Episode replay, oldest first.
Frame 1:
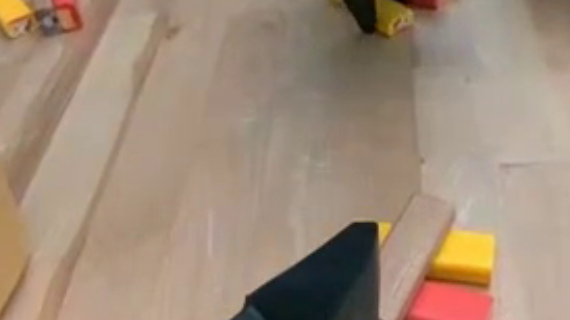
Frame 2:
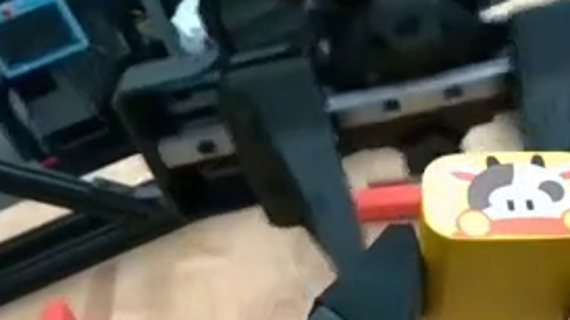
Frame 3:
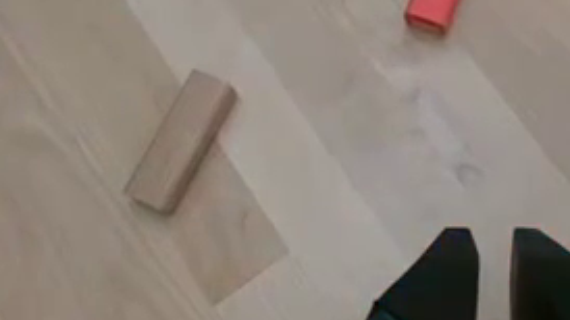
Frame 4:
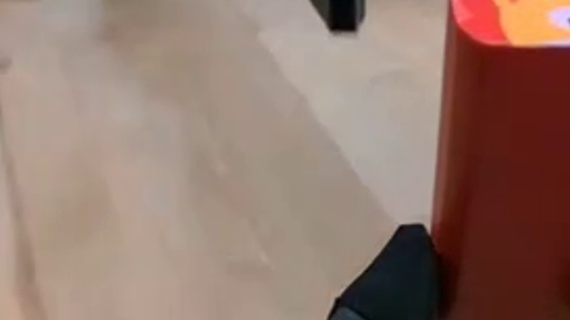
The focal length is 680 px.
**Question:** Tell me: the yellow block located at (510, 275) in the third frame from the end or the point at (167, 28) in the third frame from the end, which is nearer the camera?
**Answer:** The yellow block located at (510, 275) in the third frame from the end is closer to the camera.

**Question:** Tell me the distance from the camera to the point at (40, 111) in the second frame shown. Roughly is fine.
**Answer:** It's roughly 2792 mm from the lens.

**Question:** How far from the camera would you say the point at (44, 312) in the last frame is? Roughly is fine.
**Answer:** 381 mm, roughly.

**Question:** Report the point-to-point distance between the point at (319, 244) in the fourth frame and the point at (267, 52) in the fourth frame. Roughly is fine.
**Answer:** 194 mm

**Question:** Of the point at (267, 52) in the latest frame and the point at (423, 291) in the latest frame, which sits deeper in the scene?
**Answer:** The point at (267, 52) in the latest frame is farther.

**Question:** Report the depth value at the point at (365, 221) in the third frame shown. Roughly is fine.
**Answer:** The depth is 353 mm.

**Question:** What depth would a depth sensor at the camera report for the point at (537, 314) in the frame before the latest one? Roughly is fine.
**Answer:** The point at (537, 314) in the frame before the latest one sits about 83 mm away.

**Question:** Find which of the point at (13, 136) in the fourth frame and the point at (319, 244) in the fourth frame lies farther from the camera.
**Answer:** My answer is the point at (13, 136) in the fourth frame.

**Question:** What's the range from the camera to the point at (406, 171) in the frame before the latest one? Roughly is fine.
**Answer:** About 355 mm from the camera.

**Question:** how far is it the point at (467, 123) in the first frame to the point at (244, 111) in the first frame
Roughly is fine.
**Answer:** Approximately 147 mm.

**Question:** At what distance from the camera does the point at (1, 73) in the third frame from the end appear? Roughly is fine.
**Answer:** 2558 mm or so.

